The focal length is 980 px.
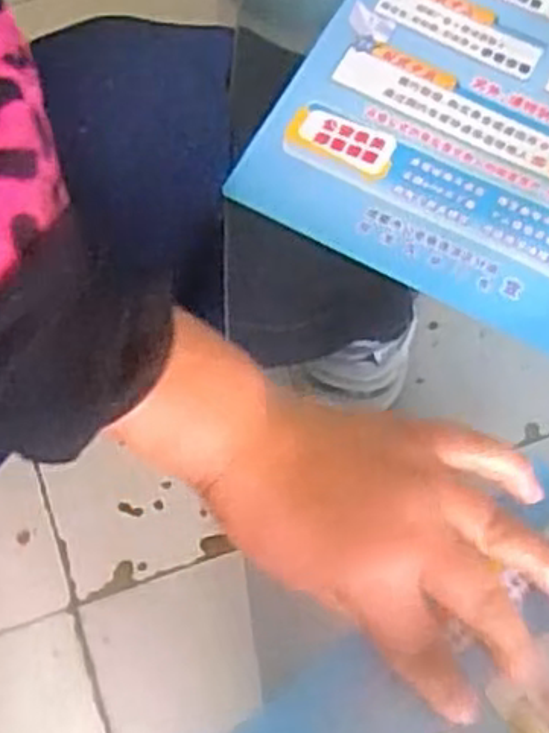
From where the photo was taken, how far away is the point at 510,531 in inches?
14.50

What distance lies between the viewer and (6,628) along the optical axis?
82.0 centimetres

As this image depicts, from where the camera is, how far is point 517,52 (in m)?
0.484

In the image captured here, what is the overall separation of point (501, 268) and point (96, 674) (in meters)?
0.527

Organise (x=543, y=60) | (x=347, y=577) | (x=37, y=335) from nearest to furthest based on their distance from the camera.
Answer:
(x=37, y=335) < (x=347, y=577) < (x=543, y=60)

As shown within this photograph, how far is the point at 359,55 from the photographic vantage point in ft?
1.606

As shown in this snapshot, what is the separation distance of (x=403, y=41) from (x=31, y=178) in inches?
9.86

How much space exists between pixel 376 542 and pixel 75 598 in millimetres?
537

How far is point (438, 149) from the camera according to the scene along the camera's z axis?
1.543ft

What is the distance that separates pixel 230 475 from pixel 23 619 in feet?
1.756

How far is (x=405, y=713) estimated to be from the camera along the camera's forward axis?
0.378 m

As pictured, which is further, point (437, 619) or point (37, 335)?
point (437, 619)

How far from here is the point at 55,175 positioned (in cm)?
34.3

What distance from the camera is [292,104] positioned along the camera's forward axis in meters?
0.483

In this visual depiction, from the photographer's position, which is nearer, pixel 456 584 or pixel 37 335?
pixel 37 335

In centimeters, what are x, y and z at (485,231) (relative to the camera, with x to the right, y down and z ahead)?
(9.9, -6.3, 45.2)

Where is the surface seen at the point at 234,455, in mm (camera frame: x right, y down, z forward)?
(-14, 32, 350)

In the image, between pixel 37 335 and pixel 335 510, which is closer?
pixel 37 335

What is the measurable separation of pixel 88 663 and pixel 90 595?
55 millimetres

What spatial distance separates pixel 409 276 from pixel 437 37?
0.438 ft

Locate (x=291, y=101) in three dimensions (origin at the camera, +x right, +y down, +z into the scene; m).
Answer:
(0.009, -0.129, 0.482)

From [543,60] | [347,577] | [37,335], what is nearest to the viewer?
[37,335]

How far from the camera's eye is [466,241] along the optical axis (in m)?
0.451
